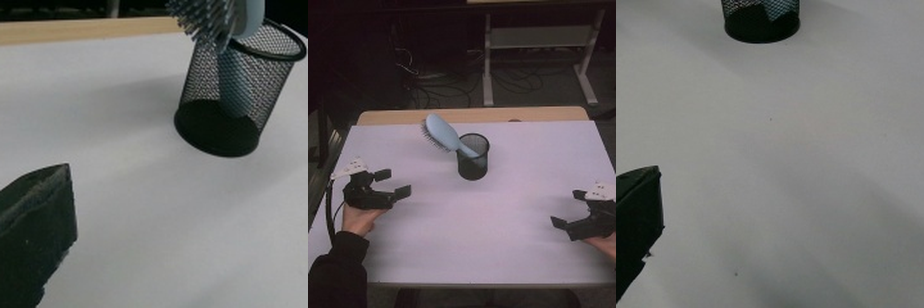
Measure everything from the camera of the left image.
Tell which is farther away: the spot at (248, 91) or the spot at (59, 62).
The spot at (59, 62)

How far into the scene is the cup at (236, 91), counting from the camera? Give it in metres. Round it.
0.25 m

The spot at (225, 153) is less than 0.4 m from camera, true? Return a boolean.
True

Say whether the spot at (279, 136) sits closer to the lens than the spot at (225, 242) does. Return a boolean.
False

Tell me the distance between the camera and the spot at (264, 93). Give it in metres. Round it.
0.25 m

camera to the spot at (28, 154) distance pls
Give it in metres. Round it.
0.25 m

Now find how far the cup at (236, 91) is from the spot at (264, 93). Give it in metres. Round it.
0.02 m

